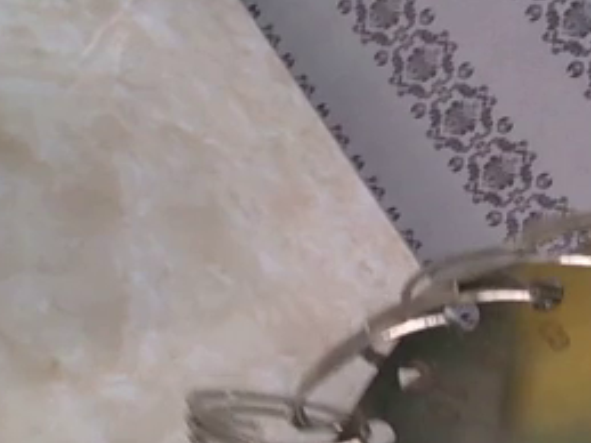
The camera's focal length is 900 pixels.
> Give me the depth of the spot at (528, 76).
Approximately 75.4 centimeters.
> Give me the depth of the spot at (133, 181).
Approximately 53.0 centimeters.
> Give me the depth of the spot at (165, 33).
Approximately 66.2 centimeters.
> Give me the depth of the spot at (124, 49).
Approximately 61.0 centimeters.
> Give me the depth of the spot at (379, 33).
Approximately 82.3 centimeters.
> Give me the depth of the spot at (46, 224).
Approximately 45.9 centimeters.
